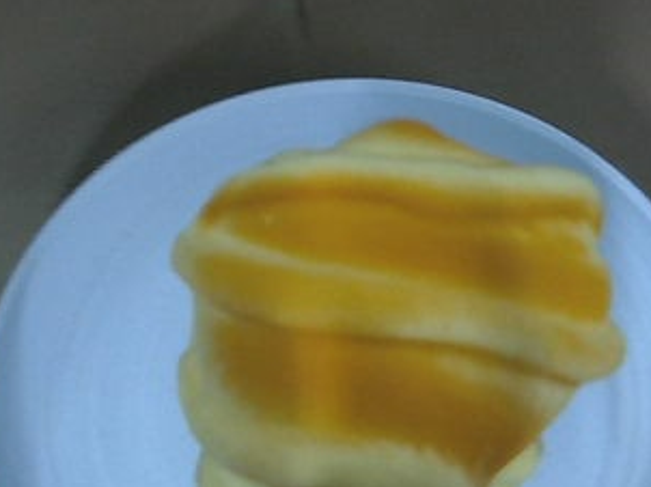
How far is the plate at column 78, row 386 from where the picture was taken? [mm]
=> 277 mm
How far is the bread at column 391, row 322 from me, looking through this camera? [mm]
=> 151 mm
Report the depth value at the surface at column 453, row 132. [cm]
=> 25 cm
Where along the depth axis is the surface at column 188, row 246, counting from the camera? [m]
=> 0.16 m
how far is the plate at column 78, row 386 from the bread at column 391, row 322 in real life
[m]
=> 0.15 m
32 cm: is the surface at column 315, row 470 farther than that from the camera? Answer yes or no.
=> no
